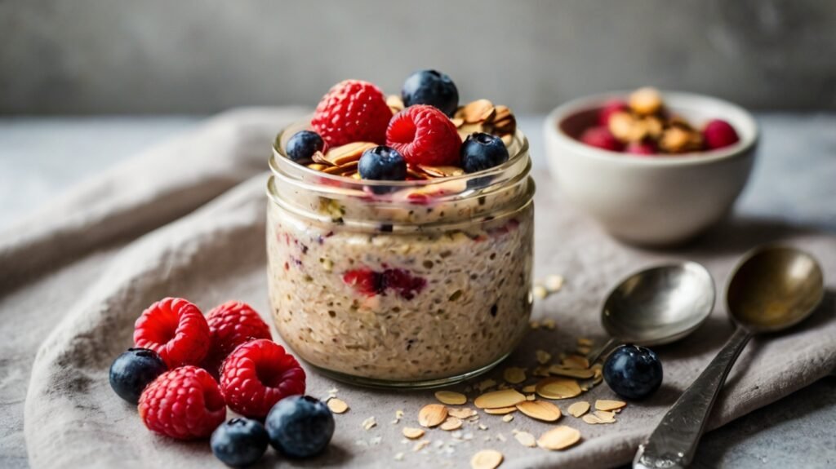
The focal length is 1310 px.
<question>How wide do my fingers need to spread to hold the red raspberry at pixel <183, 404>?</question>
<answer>20 millimeters</answer>
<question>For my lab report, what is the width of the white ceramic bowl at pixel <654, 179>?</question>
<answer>72 millimeters</answer>
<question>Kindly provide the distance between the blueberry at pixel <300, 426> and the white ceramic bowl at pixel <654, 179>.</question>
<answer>183 millimeters</answer>
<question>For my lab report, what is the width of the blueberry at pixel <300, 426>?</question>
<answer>17 millimeters</answer>
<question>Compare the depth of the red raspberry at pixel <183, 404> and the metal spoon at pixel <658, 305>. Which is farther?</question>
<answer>The metal spoon</answer>
